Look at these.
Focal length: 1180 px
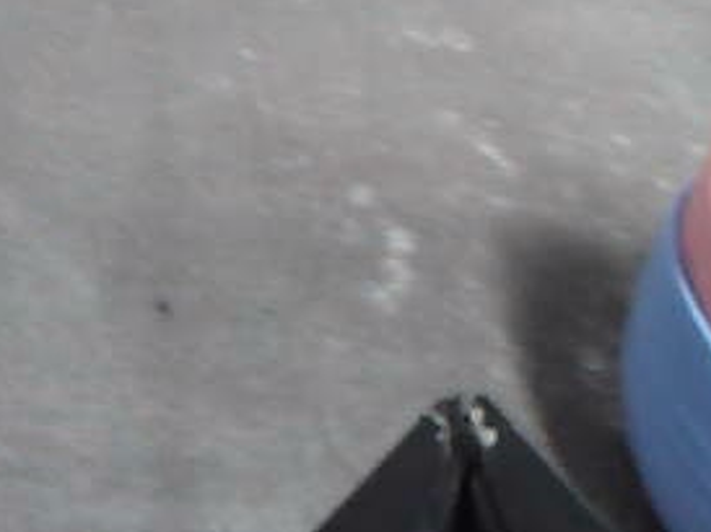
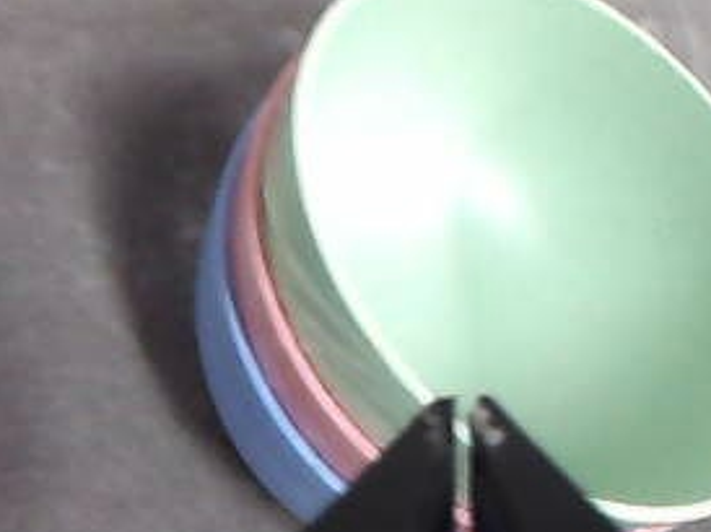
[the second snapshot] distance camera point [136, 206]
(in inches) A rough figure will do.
14 inches, roughly.
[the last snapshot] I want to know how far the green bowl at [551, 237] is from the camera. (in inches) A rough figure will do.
14 inches, roughly.
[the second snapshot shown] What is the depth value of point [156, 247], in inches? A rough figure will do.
About 14 inches from the camera.
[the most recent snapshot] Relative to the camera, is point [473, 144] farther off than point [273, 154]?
Yes
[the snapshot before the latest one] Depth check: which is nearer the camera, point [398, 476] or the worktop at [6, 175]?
Pretty sure it's point [398, 476].
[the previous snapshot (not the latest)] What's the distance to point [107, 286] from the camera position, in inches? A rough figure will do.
12 inches from the camera.
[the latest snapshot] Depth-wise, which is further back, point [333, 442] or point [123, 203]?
I'd go with point [123, 203].
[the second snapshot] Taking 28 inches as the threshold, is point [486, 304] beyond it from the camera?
No
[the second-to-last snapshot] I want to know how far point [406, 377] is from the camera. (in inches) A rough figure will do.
Roughly 12 inches from the viewpoint.
